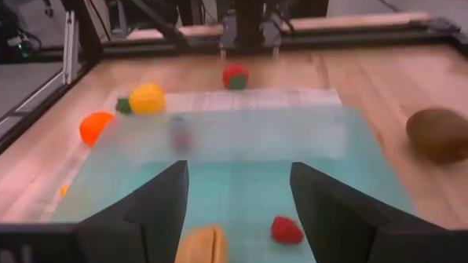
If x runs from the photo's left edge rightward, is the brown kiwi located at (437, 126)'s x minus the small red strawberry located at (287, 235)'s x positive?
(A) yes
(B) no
A
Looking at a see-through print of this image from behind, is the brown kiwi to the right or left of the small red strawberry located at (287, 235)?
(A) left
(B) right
A
